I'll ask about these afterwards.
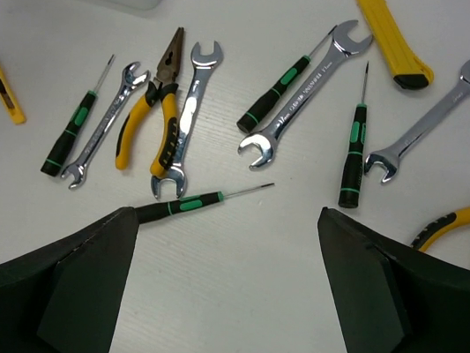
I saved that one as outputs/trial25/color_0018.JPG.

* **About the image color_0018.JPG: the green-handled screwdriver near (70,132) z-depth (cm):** 34.8
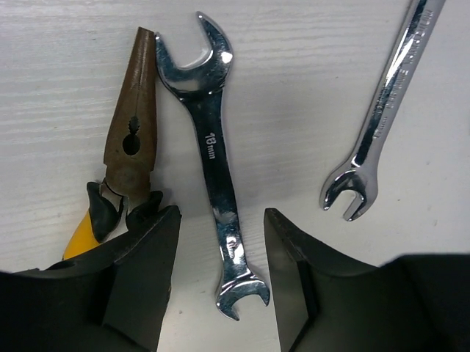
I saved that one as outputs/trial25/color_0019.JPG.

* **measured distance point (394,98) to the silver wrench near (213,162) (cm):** 10.0
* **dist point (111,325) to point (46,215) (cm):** 9.0
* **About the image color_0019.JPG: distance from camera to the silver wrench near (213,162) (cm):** 14.0
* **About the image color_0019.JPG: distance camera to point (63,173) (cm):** 12.8
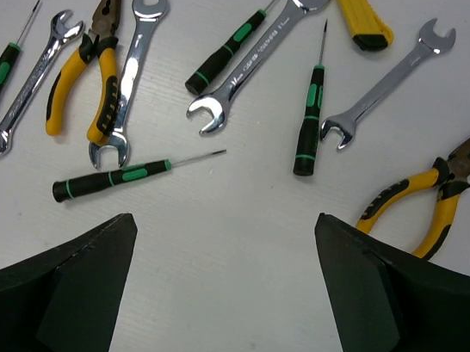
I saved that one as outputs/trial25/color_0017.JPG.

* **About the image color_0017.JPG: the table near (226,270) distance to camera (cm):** 27.8
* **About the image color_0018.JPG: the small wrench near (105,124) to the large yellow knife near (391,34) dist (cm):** 29.7
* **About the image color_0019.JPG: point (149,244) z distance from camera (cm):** 9.9
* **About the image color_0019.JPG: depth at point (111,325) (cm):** 6.9
